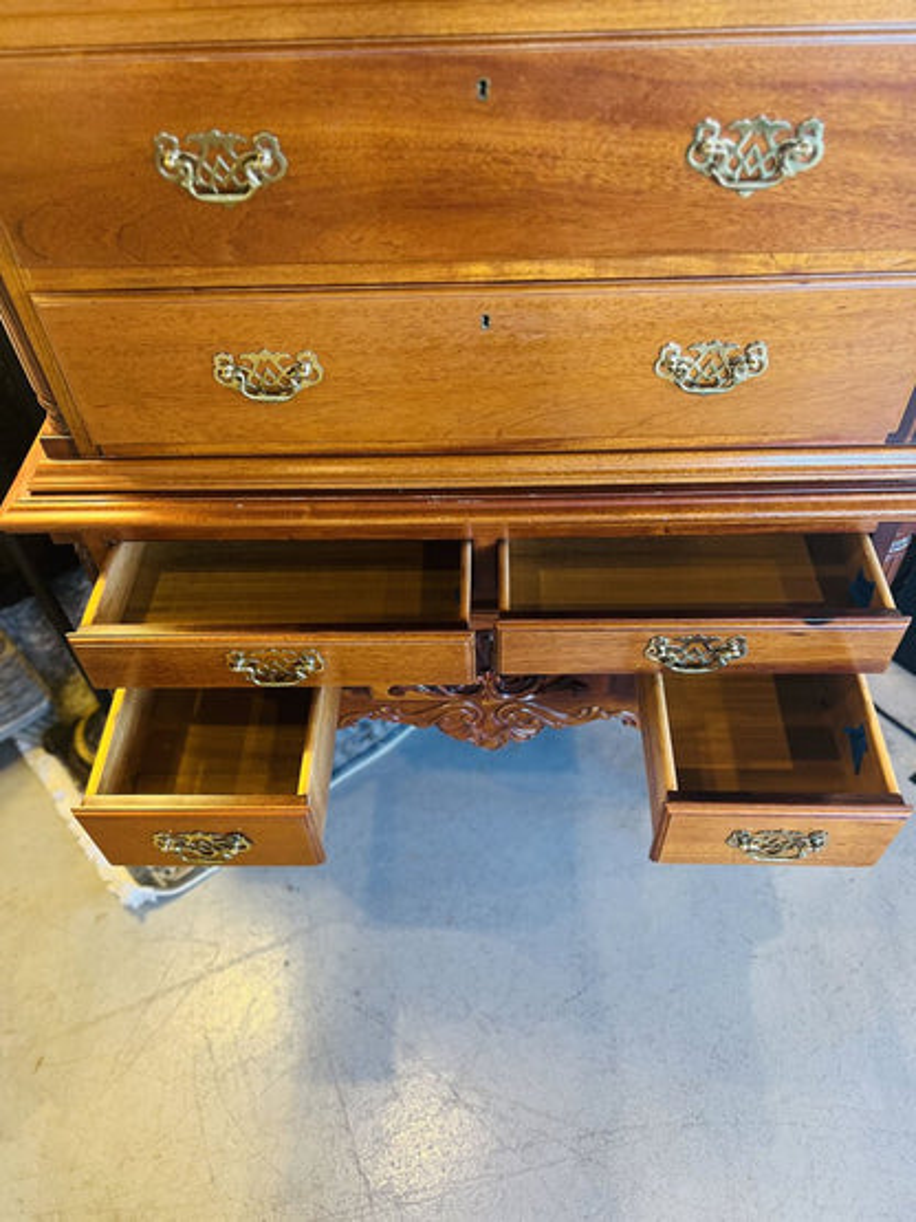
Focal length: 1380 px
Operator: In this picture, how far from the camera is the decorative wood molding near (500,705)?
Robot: 5.4 ft
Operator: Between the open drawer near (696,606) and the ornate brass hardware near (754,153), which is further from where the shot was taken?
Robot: the open drawer
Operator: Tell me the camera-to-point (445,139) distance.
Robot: 3.9 ft
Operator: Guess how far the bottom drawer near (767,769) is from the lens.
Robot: 5.1 ft
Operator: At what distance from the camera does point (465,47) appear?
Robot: 3.7 ft
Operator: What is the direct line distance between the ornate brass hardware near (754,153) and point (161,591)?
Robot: 2.5 ft
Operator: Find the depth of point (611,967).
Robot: 5.4 ft
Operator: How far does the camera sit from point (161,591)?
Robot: 5.0 ft
